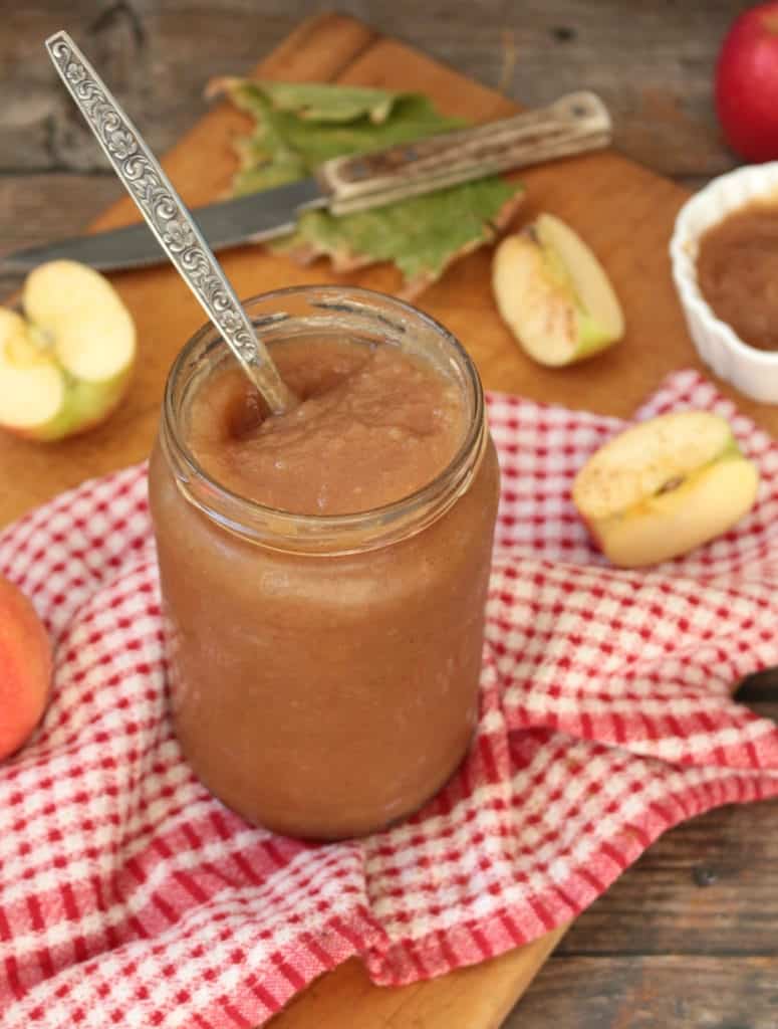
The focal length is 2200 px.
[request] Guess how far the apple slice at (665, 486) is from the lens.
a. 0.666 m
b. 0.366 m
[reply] a
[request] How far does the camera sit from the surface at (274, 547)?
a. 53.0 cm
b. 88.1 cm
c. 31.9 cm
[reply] a
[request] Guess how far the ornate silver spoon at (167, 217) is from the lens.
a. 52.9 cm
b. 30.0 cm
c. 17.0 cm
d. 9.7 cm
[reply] a
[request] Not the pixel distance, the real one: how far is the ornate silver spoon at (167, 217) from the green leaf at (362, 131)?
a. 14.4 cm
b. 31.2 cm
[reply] b
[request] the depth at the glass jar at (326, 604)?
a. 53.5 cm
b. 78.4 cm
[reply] a
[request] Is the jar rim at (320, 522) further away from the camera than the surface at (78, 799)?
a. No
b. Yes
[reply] a
